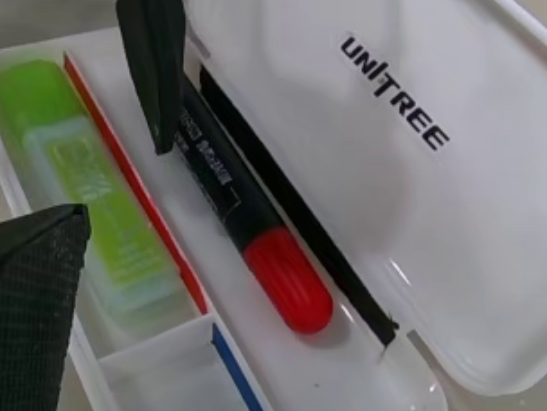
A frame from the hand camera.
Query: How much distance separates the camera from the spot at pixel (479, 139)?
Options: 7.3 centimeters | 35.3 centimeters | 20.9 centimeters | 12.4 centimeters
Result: 20.9 centimeters
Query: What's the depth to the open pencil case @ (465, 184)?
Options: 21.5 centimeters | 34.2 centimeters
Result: 21.5 centimeters
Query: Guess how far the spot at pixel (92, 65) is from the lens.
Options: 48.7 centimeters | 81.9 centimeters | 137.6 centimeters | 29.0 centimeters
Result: 29.0 centimeters
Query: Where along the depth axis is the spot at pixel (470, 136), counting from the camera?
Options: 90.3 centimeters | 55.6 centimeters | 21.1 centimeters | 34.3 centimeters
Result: 21.1 centimeters
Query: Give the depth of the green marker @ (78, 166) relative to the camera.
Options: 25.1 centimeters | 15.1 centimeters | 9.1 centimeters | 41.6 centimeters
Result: 25.1 centimeters
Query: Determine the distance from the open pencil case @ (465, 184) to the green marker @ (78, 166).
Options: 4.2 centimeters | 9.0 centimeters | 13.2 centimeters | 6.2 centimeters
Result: 13.2 centimeters
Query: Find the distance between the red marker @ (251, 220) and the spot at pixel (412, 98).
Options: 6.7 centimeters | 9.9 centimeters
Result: 6.7 centimeters
